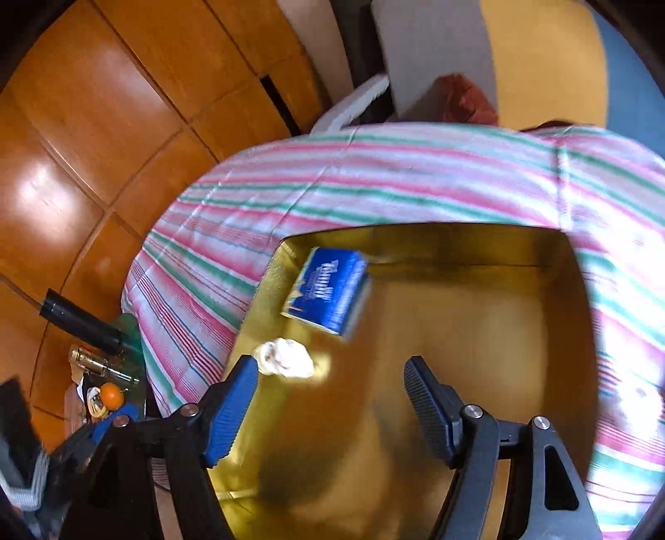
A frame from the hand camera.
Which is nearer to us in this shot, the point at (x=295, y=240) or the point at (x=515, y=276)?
point at (x=515, y=276)

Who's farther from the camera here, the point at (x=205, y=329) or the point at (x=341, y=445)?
point at (x=205, y=329)

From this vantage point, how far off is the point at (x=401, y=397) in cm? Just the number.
18.0

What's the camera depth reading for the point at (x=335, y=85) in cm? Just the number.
100.0

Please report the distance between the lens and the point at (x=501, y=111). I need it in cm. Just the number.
50.3

